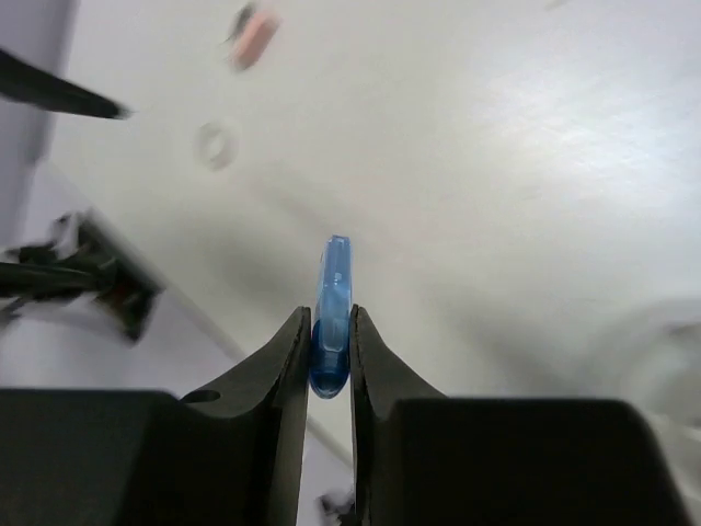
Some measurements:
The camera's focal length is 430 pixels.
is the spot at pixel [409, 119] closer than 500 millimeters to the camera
yep
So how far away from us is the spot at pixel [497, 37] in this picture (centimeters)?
~36.2 centimeters
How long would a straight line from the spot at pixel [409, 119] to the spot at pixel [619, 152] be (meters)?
~0.181 meters
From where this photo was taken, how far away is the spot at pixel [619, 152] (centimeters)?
~32.3 centimeters
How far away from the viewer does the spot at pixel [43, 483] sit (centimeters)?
~3.0 centimeters
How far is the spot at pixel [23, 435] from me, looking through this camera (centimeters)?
~3.2 centimeters
